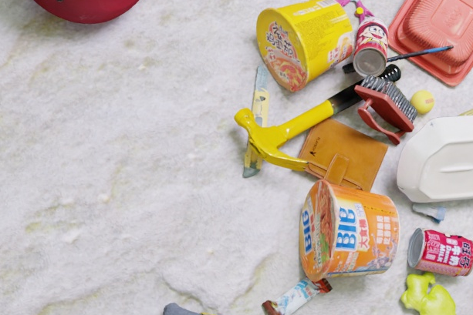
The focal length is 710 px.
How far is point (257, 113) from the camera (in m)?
1.125
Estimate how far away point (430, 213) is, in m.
1.155
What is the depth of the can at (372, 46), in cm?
116.1
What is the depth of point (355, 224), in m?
1.006
